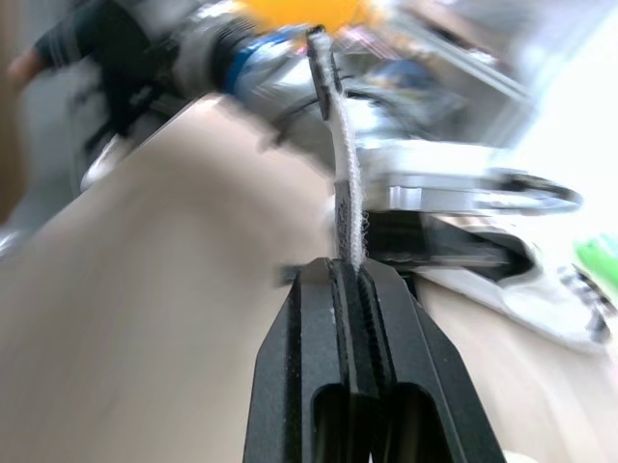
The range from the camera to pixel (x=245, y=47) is 26.0 cm.
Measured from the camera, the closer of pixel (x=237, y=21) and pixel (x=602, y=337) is pixel (x=237, y=21).
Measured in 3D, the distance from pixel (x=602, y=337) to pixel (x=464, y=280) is 15.7 cm.
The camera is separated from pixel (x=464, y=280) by 31.3 cm.
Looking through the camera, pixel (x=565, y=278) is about 30.3 cm away.
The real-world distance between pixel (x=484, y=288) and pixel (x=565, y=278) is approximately 6.2 cm.
